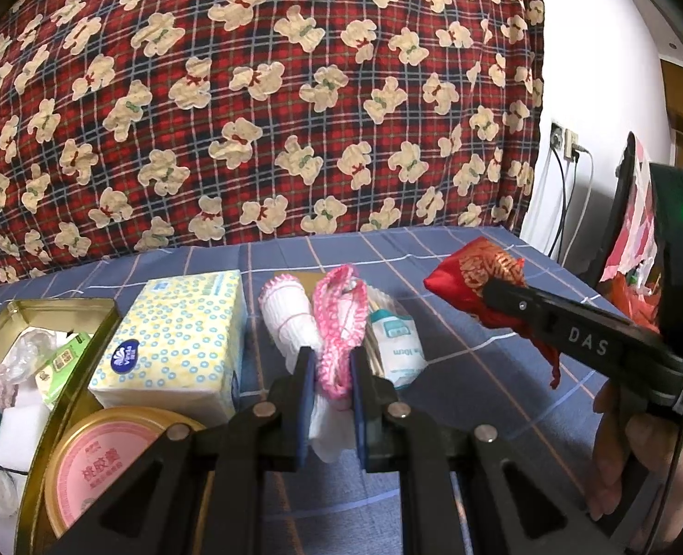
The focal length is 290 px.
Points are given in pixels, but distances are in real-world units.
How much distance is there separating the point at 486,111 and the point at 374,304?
1.617 ft

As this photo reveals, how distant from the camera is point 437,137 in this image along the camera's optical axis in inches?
16.91

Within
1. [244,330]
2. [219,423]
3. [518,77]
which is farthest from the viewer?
[518,77]

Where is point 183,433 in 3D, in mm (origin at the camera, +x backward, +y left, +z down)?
(-61, 44, 44)

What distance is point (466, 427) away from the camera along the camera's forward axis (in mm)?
164

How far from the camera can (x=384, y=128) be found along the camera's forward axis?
40.6cm

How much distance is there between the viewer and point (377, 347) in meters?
0.18

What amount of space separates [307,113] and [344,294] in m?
0.32

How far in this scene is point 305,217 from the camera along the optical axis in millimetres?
445

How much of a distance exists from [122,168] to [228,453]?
40.7 cm

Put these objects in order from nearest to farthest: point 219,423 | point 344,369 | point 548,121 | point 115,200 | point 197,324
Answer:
point 344,369 → point 219,423 → point 197,324 → point 115,200 → point 548,121

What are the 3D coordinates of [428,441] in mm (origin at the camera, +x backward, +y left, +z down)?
(-62, -23, 42)

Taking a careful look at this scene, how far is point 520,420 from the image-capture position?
162 millimetres

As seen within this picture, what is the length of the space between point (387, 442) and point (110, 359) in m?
0.17

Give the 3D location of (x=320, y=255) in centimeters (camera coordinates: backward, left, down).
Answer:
(-39.2, 2.9, -3.1)

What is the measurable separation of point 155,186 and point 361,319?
357 mm

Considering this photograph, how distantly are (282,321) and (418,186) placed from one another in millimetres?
418

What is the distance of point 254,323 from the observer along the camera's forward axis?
0.25 m

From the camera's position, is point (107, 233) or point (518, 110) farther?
point (518, 110)

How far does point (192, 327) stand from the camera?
0.16 m

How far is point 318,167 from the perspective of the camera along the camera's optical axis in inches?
16.03

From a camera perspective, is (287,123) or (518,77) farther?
(518,77)

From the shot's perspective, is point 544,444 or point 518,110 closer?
point 544,444
